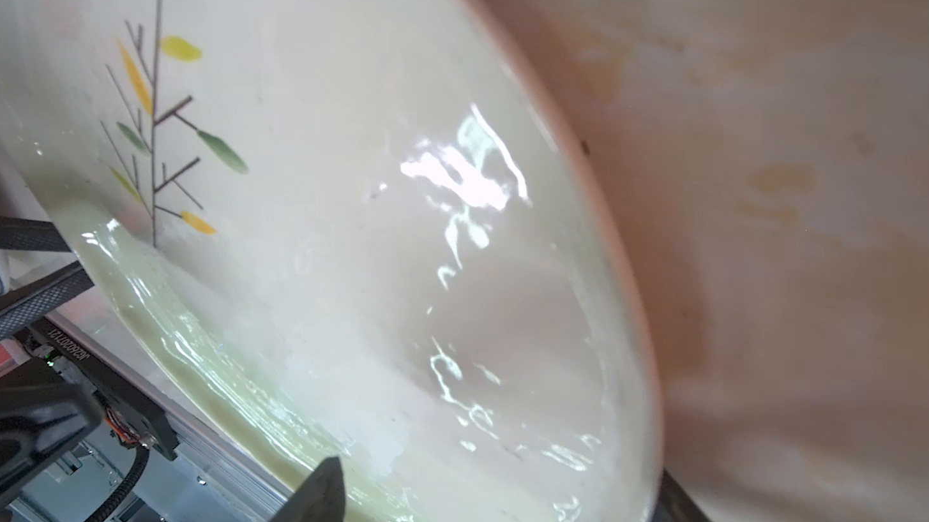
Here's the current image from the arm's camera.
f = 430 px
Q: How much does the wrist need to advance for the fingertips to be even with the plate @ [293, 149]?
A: Approx. 1.4 cm
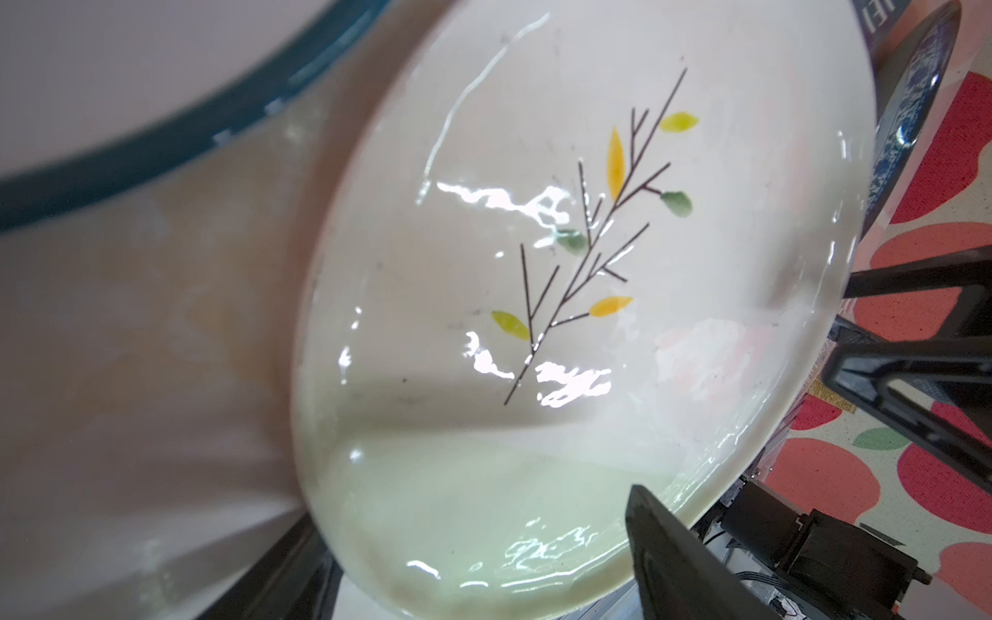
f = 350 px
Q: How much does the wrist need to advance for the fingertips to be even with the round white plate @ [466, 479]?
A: Approx. 0.7 cm
